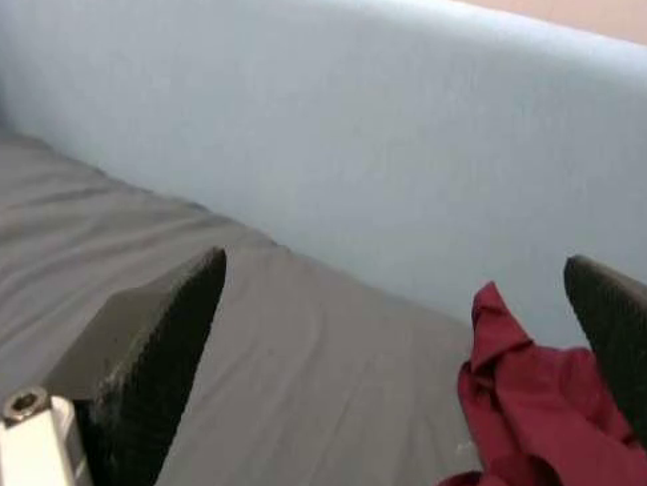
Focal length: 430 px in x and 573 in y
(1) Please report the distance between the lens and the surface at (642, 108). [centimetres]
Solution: 57cm.
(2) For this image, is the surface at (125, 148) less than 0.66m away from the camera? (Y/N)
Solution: N.
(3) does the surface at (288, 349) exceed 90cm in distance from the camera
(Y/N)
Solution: N.
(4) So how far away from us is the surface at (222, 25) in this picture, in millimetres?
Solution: 762mm.
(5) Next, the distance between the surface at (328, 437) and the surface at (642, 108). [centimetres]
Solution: 55cm.
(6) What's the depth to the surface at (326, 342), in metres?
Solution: 0.54m.
